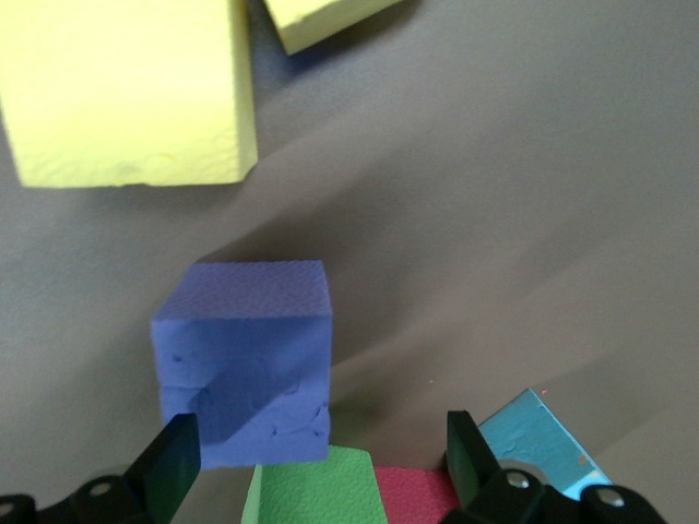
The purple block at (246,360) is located 4 centimetres from the end effector's fingertips.
